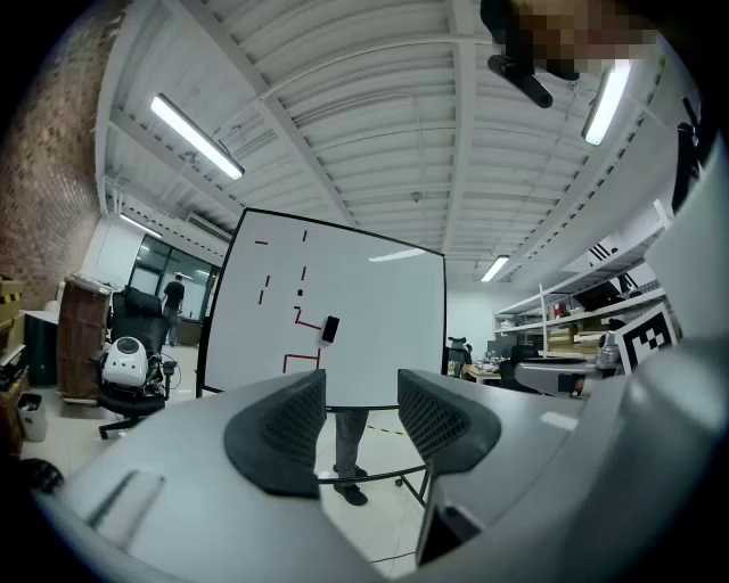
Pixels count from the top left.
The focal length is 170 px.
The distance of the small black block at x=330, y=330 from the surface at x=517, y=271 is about 529 centimeters.
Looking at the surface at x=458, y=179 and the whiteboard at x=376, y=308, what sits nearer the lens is the whiteboard at x=376, y=308.
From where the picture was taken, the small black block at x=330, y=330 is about 75 centimeters away.
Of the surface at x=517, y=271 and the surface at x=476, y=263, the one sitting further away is the surface at x=517, y=271.
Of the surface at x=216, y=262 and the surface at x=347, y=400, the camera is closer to the surface at x=347, y=400.
